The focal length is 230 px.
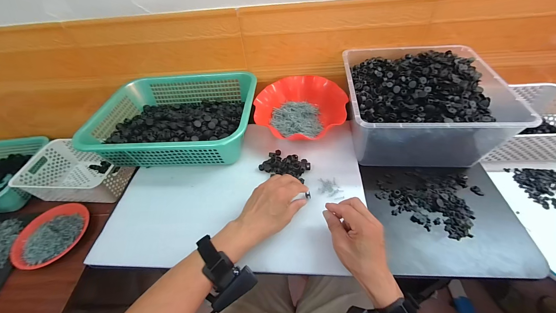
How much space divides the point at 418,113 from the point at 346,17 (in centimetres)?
28.0

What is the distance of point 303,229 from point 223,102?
439 millimetres

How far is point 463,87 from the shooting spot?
0.490 metres

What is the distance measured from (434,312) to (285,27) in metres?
1.272

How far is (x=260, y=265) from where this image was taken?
1.289ft

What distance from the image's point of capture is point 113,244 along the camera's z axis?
46.3cm

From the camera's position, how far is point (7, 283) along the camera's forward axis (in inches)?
25.10

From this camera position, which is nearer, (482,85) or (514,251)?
(514,251)

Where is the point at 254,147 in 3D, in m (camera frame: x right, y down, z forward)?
(-0.060, -0.022, 0.589)

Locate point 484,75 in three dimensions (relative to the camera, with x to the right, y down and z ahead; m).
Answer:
(0.446, -0.174, 0.505)

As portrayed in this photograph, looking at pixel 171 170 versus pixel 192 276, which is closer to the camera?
pixel 192 276

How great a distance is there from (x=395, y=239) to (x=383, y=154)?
0.542 ft

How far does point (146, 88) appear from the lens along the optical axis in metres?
0.705

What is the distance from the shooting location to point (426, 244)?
410 millimetres

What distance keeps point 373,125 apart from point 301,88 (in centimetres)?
29.3

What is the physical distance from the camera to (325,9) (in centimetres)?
55.1

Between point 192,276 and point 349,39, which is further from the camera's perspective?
point 349,39

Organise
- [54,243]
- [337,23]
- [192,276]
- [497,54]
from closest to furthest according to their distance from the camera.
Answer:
[192,276], [337,23], [54,243], [497,54]

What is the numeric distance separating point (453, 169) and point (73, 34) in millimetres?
997

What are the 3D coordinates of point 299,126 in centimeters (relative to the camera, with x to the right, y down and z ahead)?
(5.3, -7.4, 57.7)

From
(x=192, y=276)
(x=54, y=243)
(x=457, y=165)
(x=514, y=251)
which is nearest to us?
(x=192, y=276)

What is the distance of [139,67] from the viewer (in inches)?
28.35

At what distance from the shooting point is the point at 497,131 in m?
0.419
